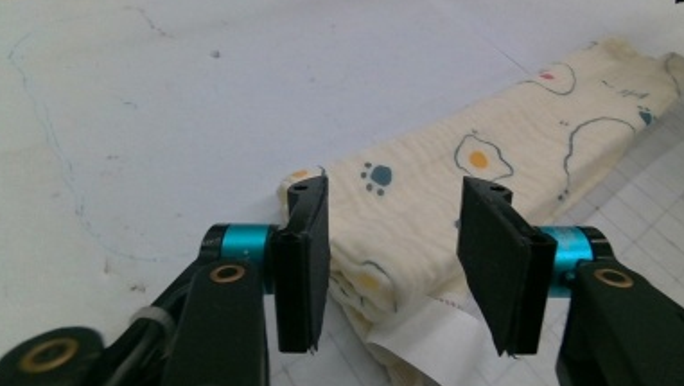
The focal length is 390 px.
Which is more close to camera, the cloth at (399, 245) or the surface at (440, 54)?
cloth at (399, 245)
distance the white tag at (426, 343) and the cloth at (399, 245)
Answer in millimetres.
36
Could you estimate how far the surface at (24, 79) is from the camera? Answer in millimetres.
197
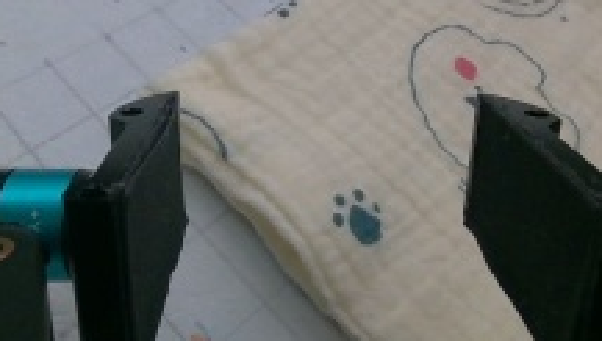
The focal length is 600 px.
Which is more close to camera, the cloth at (570, 70) or the surface at (503, 306)?
surface at (503, 306)
distance the surface at (303, 195) and the cloth at (570, 70)
Answer in millimetres.
109
Could you estimate how far the surface at (542, 167) is from the camera? Answer in millimetres.
85
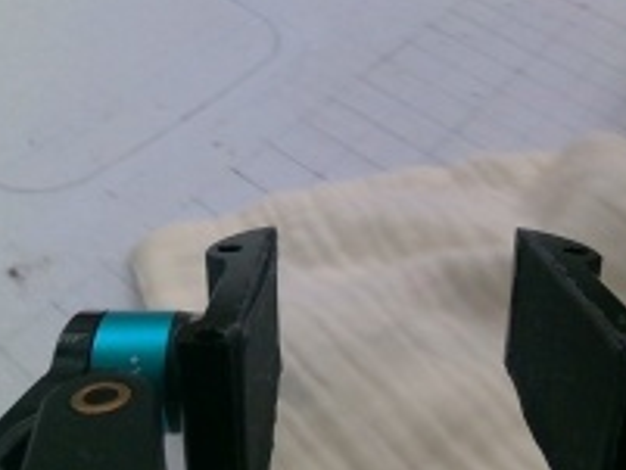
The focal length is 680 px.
Which is more close to camera, the surface at (583, 409) or the cloth at (481, 347)?
surface at (583, 409)
distance the surface at (347, 322) and the cloth at (481, 347)
Answer in millimetres.
42
Could you estimate how far the surface at (540, 119) is from the camera? Answer in millimetres.
295
